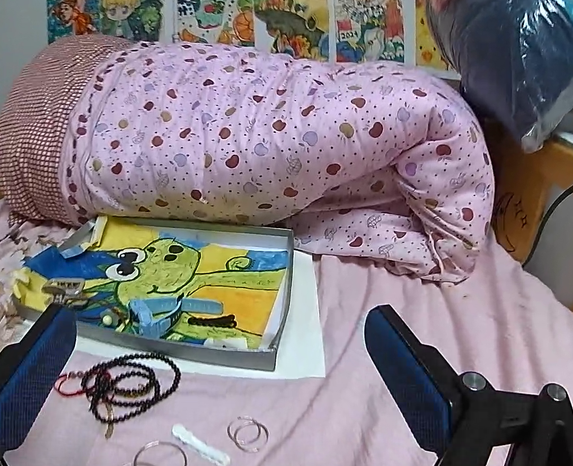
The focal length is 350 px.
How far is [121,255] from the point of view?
0.504 metres

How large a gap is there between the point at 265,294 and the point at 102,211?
308 mm

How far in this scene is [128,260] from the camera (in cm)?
49.6

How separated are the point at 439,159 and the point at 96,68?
2.055 feet

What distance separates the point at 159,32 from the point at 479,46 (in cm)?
103.3

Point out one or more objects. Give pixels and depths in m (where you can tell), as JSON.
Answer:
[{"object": "white clip", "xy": [201, 445], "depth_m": 0.251}, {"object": "pink bedsheet", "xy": [424, 323], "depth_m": 0.383}, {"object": "gray tray", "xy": [283, 295]}]

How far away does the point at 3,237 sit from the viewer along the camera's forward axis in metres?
0.500

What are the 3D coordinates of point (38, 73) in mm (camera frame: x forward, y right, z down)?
(547, -522, -344)

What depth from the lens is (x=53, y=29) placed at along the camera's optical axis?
941mm

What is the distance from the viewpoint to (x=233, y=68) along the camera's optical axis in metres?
0.552

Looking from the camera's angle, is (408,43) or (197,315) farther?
(408,43)

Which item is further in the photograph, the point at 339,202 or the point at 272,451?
the point at 339,202

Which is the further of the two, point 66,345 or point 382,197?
point 382,197

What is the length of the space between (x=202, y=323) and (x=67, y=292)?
17.7cm

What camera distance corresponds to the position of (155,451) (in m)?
0.240

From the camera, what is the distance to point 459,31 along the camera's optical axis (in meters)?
0.466

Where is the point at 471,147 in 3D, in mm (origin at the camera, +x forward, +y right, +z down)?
(412, 255, -108)

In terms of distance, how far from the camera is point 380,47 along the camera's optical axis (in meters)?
1.076
